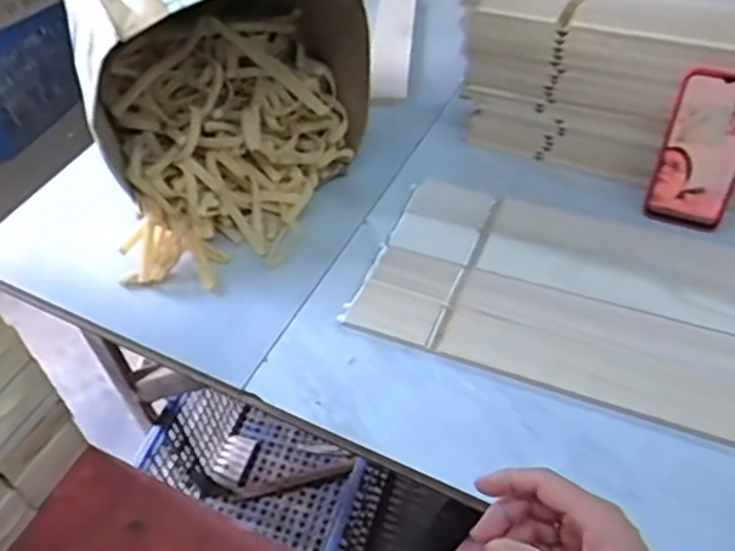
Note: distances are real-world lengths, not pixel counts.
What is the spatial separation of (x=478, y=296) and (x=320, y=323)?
16.1cm

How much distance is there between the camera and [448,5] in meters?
1.110

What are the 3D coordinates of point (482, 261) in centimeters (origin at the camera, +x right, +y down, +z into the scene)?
(12.1, -1.5, 74.0)

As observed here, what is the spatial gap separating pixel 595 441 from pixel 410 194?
345mm

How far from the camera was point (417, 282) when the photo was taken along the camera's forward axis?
2.418 ft

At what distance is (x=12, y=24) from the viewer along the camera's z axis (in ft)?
6.102

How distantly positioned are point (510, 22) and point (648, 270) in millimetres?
294

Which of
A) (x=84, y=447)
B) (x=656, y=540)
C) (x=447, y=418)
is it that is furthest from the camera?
(x=84, y=447)

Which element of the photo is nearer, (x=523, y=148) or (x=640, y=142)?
(x=640, y=142)

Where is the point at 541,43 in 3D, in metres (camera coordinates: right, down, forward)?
(0.181, -0.244, 0.741)

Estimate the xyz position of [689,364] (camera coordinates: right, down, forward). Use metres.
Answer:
(0.291, 0.081, 0.646)

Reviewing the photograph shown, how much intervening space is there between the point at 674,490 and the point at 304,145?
0.532m

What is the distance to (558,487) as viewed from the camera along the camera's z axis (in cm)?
44.3

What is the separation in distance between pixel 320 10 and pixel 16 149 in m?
1.654

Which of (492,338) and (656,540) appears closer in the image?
(656,540)

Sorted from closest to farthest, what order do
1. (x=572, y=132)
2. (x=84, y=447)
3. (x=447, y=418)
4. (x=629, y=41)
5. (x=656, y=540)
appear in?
(x=656, y=540) < (x=447, y=418) < (x=629, y=41) < (x=572, y=132) < (x=84, y=447)

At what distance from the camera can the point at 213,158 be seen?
769 mm

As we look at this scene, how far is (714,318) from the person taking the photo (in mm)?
676

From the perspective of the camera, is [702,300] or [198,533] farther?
[198,533]

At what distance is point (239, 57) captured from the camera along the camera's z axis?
0.800m

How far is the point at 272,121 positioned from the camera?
2.618ft

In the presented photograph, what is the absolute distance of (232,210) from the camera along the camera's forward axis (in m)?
0.784

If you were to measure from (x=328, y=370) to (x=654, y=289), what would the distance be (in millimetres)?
330
